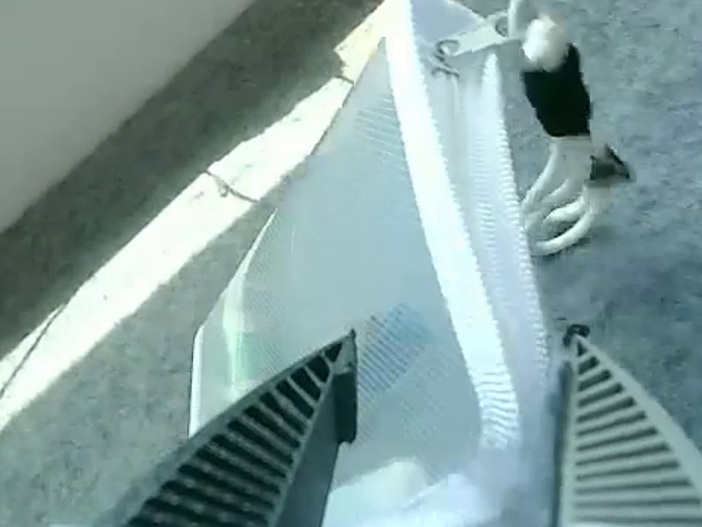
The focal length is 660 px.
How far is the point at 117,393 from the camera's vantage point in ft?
1.16

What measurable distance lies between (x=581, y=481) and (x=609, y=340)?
18.6 centimetres

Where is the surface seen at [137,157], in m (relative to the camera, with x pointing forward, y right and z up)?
(0.450, -0.142, 0.071)

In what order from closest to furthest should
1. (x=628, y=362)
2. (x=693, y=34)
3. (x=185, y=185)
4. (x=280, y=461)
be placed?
(x=280, y=461) < (x=628, y=362) < (x=693, y=34) < (x=185, y=185)

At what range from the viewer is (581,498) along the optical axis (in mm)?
82

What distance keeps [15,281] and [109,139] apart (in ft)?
0.38

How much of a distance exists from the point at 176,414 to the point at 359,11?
0.884 ft

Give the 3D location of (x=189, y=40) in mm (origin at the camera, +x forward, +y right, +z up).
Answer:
(474, -114, 158)

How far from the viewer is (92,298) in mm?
399

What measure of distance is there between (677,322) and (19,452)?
1.081 ft

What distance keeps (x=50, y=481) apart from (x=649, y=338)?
0.957 ft

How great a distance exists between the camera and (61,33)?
0.43m

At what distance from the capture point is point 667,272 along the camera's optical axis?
0.26 m

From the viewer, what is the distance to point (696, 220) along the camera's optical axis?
265 mm

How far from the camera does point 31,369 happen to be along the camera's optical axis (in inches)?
15.43

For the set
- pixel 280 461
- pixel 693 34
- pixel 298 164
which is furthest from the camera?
pixel 298 164

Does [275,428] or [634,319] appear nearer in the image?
[275,428]

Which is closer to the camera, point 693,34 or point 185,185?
point 693,34

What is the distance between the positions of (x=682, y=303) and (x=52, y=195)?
404mm

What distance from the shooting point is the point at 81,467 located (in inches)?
13.41

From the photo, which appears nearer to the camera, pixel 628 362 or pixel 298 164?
pixel 628 362

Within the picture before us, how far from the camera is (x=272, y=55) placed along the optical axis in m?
0.44

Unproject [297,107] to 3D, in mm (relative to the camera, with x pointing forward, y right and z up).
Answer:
(406, -33, 95)
